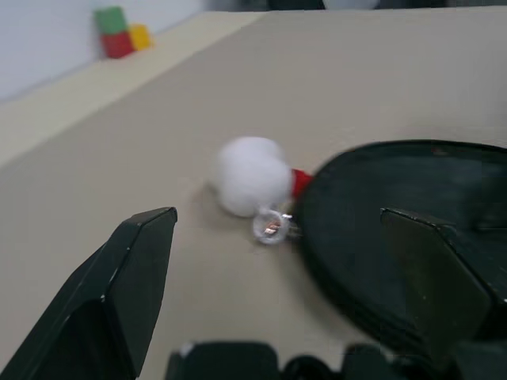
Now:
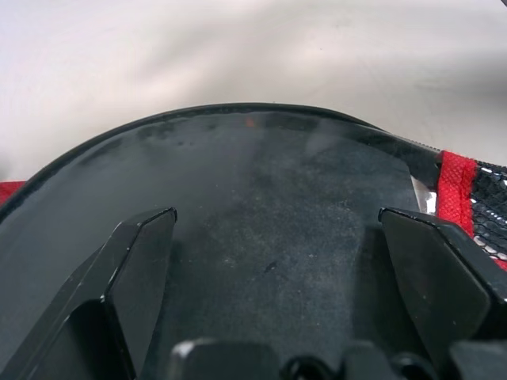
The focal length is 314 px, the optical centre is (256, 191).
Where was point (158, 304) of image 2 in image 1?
on the gripper
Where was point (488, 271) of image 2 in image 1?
on the gripper
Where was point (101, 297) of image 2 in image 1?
on the gripper
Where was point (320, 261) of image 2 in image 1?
out of view
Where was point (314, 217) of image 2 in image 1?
out of view
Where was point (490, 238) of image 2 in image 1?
out of view
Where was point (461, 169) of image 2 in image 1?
out of view
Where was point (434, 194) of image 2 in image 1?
out of view
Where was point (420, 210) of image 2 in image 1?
out of view
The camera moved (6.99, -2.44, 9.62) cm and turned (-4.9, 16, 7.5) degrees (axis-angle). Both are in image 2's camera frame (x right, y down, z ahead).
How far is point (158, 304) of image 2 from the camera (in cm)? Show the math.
Same point in image 1: it moves with the camera, so can't triangulate
Depth: about 8.5 cm
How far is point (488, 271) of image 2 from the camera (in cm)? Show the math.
Same point in image 1: it moves with the camera, so can't triangulate
Depth: about 6.1 cm
